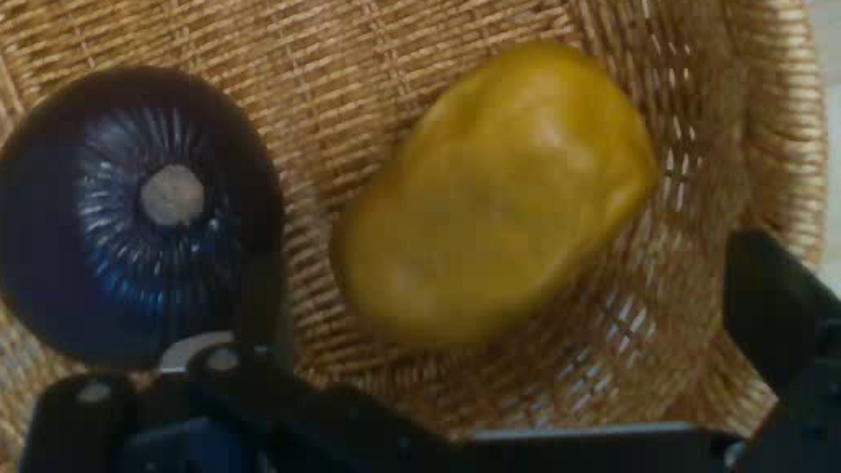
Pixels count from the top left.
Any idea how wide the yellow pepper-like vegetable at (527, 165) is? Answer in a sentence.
A gripper closing on the yellow pepper-like vegetable at (527, 165) needs an opening of about 0.055 meters.
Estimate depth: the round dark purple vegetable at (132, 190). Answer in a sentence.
From the lens, the round dark purple vegetable at (132, 190) is about 0.223 meters away.
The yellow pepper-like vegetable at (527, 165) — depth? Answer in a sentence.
From the lens, the yellow pepper-like vegetable at (527, 165) is about 0.244 meters away.
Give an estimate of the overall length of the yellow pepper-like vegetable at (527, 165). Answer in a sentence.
The longest side of the yellow pepper-like vegetable at (527, 165) is approximately 0.091 meters.
